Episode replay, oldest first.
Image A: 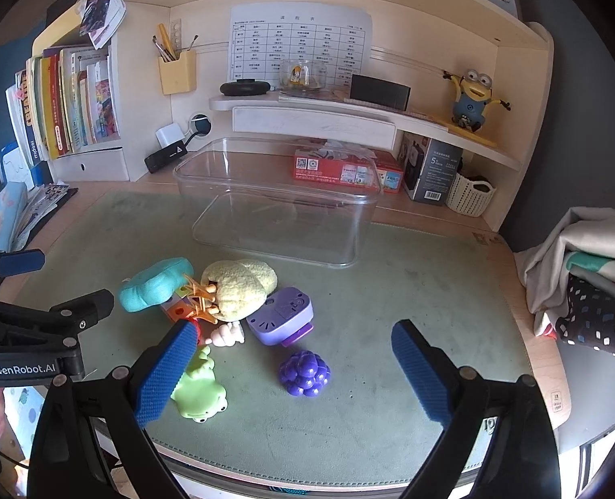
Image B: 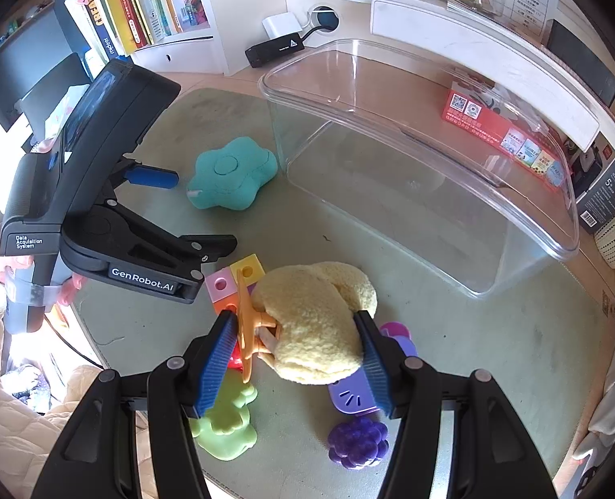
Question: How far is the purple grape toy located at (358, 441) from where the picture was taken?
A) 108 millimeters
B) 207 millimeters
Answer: A)

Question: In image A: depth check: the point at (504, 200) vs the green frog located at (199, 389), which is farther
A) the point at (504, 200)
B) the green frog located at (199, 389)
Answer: A)

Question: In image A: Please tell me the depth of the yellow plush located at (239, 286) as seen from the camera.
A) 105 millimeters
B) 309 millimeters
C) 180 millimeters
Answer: C)

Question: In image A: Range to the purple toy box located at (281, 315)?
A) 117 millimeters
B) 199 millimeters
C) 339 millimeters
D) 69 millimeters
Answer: B)

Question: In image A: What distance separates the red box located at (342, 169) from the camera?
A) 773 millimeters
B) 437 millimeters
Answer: B)

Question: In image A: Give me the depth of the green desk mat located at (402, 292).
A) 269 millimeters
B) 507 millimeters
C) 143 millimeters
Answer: A)

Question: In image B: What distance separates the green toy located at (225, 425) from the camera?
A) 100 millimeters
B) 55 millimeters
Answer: A)

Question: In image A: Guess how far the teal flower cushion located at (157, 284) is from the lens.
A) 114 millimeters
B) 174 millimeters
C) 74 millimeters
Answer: B)

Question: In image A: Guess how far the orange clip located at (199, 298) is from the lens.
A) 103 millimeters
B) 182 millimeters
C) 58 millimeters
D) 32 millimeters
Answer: B)

